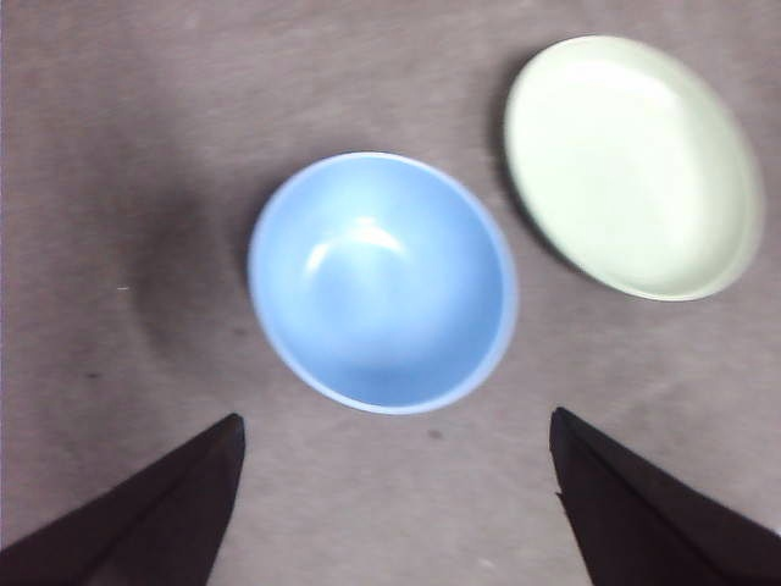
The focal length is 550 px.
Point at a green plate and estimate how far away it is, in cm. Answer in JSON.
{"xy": [632, 167], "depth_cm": 40.9}
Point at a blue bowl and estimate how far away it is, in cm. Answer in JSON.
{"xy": [383, 292], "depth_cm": 32.8}
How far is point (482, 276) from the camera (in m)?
0.32
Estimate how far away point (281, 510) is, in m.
0.29
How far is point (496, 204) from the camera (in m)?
0.37
